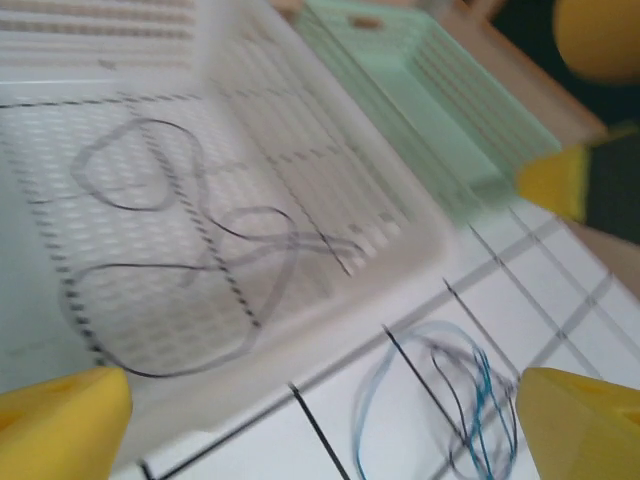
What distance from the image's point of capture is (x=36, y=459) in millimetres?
66

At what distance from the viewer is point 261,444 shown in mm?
244

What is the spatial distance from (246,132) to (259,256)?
14.6cm

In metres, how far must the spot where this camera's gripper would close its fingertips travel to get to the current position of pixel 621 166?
0.156

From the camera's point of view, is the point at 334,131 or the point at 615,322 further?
the point at 615,322

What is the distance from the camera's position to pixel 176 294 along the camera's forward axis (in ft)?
0.892

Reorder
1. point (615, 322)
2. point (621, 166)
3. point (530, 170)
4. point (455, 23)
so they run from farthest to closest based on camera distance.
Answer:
point (455, 23), point (615, 322), point (530, 170), point (621, 166)

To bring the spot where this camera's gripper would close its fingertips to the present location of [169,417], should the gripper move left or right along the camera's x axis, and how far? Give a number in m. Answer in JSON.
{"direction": "left", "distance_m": 0.054}

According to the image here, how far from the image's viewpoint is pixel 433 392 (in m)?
0.316

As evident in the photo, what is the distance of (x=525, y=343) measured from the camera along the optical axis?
393mm

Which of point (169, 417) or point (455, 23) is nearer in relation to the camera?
point (169, 417)

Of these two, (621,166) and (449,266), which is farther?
(449,266)

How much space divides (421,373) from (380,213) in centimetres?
13.6

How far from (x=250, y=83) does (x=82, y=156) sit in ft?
0.538

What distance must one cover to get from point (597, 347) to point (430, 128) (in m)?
0.343

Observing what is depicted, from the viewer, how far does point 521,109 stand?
21.08 inches

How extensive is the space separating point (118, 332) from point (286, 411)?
118 mm

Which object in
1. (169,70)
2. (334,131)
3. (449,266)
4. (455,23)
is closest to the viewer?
(449,266)

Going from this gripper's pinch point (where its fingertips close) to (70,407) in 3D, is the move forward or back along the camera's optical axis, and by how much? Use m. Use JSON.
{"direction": "back", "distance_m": 0.020}

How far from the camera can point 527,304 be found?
0.429 m

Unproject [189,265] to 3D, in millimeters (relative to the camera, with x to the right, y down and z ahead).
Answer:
(-94, 17, 288)

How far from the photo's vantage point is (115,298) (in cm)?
25.4

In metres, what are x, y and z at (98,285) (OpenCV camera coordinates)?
(-0.142, 0.028, 0.254)

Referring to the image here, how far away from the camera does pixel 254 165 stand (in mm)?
375

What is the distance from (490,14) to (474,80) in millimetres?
143

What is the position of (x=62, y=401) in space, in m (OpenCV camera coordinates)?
(-0.048, 0.030, 0.073)

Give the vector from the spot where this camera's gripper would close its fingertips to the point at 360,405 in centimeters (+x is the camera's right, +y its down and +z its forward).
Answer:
(2.9, 8.4, 19.1)
